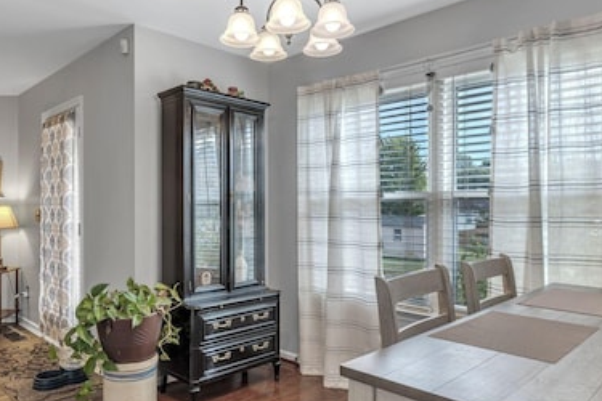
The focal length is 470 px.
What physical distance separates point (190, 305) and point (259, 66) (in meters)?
2.05

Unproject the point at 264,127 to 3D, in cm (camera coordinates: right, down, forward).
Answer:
(-29, -53, 350)

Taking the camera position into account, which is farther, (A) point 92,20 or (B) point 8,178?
(B) point 8,178

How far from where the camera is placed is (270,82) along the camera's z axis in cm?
393

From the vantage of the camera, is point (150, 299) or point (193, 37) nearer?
point (150, 299)

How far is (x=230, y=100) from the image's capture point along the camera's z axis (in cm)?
319

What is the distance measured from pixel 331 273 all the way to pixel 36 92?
3.52m

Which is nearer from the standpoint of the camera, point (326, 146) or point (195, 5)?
point (195, 5)

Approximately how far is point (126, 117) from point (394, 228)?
1.95 m

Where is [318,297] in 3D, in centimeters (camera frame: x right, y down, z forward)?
(12, 72, 348)

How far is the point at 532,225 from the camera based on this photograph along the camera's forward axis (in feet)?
8.49

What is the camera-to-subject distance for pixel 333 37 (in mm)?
2006

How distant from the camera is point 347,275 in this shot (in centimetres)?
331

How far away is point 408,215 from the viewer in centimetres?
319

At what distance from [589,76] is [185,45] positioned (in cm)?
243

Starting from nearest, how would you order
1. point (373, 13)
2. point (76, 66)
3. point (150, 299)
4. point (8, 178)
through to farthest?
point (150, 299) → point (373, 13) → point (76, 66) → point (8, 178)

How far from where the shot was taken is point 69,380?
300 centimetres

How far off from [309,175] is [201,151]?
85cm

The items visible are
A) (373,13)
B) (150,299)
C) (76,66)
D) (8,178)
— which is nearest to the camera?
(150,299)

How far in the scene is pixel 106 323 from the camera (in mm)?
2524

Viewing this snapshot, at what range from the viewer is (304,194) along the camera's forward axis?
353cm

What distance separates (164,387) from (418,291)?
2.09 m

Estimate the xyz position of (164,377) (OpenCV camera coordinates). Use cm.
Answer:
(-92, 119, 302)
